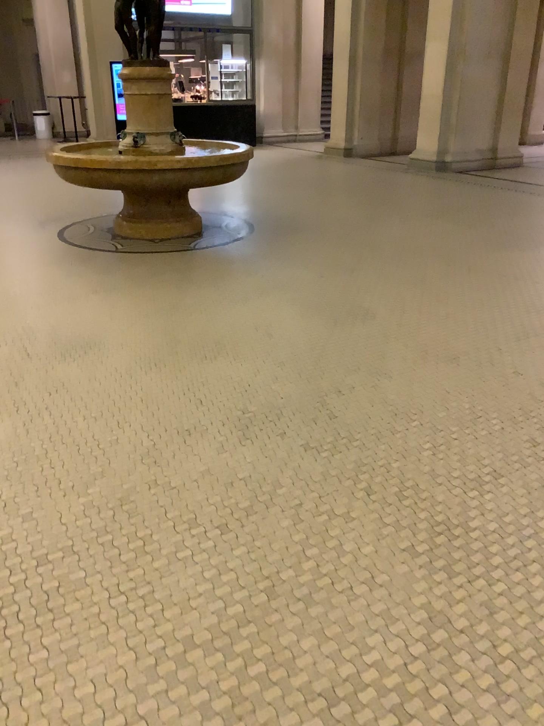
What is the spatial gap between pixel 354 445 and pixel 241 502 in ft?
1.90

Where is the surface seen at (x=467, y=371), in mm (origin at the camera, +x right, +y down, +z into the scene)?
(1007, 84, 3084)

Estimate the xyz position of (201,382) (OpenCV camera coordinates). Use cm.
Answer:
(-34, 14, 296)

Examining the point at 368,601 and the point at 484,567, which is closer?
the point at 368,601

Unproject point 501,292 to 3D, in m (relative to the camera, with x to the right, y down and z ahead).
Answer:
(1.62, -0.44, 4.23)

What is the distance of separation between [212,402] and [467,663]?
5.16 ft

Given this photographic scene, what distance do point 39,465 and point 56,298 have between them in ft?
6.88

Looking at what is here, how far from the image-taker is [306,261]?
16.3 ft

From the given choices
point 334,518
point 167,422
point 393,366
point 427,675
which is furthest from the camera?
point 393,366

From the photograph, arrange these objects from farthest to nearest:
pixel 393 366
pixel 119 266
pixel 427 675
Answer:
pixel 119 266
pixel 393 366
pixel 427 675

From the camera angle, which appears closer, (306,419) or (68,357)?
(306,419)

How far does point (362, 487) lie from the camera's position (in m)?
2.20

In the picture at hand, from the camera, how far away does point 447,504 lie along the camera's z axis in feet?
6.91

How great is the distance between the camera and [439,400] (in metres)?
2.81

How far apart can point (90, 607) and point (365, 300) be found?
2.89m

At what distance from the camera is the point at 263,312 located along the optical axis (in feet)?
12.8

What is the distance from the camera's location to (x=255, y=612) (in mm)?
1679

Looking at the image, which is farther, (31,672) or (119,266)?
(119,266)

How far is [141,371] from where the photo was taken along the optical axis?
3.08 m

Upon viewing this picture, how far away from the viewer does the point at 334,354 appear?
328cm

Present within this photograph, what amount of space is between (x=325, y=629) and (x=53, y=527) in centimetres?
96

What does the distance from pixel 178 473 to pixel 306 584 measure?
2.34ft

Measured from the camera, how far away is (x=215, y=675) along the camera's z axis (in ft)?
4.92
